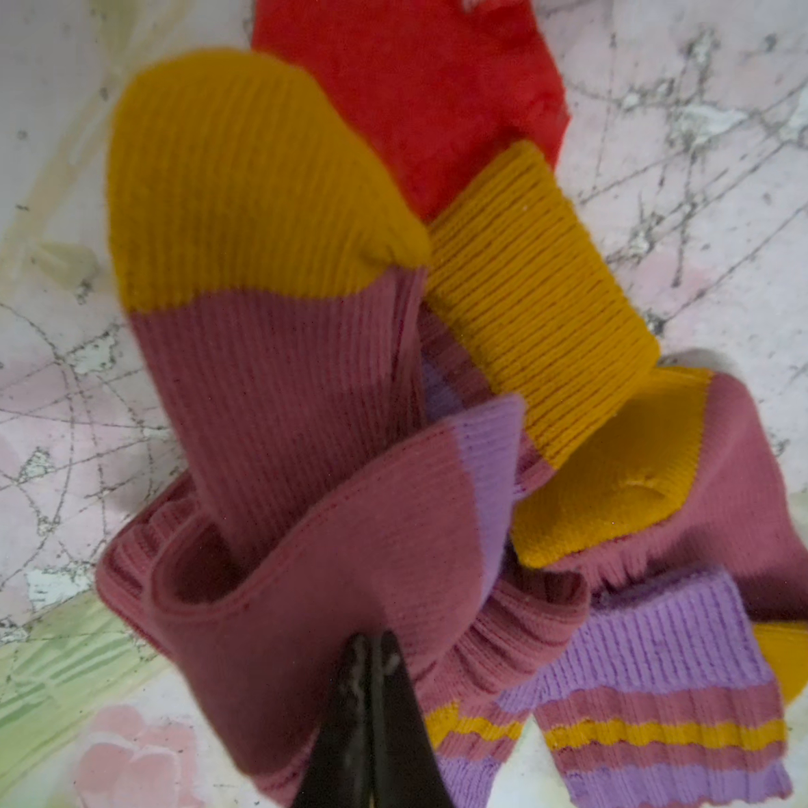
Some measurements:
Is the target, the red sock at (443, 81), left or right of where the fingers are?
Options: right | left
right
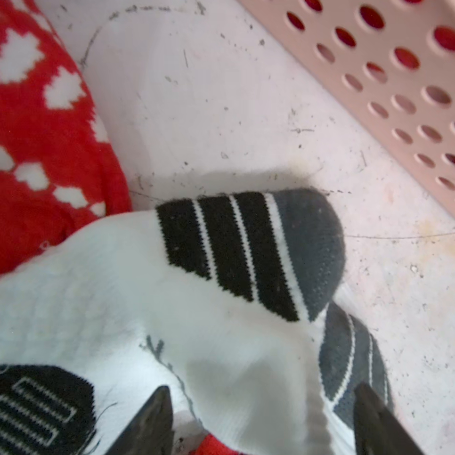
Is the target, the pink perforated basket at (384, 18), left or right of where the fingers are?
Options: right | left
right
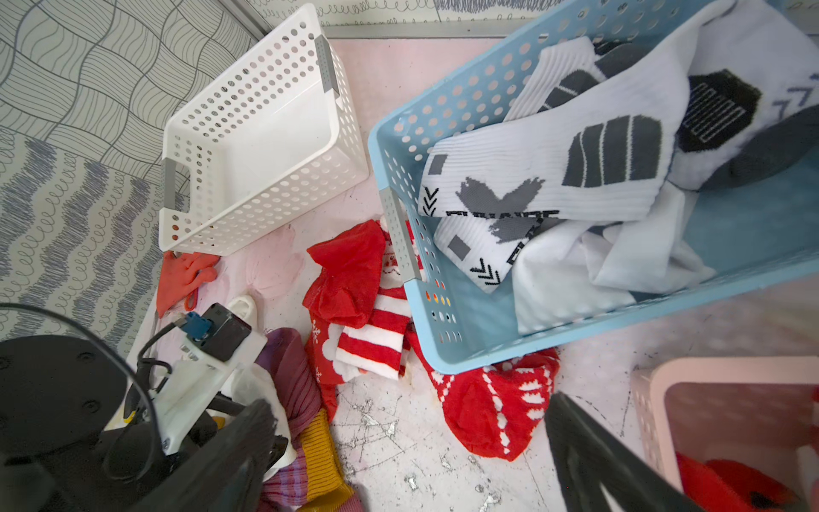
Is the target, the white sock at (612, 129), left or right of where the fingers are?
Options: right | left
right
